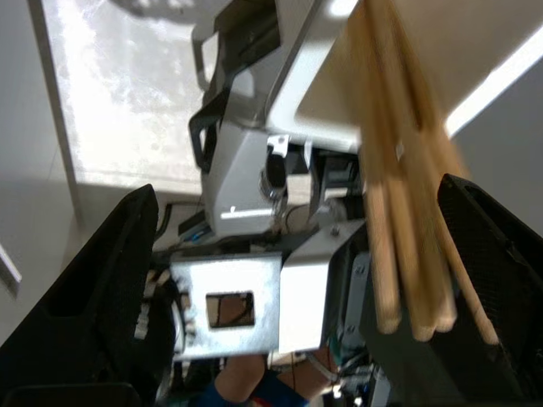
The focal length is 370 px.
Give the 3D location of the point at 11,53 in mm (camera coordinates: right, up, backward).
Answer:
(-372, 215, -528)

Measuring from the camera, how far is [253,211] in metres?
0.826

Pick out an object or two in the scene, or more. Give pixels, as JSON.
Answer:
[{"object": "chopsticks", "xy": [405, 238]}]

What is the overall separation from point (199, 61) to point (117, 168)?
16.49 inches

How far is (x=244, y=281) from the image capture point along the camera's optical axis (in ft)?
1.280

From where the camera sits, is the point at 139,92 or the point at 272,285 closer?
the point at 272,285

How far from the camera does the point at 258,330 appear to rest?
0.425m

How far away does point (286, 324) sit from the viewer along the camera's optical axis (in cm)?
41.5

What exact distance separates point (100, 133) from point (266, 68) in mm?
585

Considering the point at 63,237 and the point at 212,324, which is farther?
the point at 63,237

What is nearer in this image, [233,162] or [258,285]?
[258,285]

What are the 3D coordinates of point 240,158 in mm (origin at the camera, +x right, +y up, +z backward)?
(-57, 81, -662)

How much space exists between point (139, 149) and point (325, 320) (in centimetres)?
75.3

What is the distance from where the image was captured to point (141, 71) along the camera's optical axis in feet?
2.660

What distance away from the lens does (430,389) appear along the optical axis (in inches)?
11.52

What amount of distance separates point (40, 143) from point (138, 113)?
10.32 inches

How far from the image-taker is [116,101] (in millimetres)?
862

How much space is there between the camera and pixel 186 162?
3.414 ft
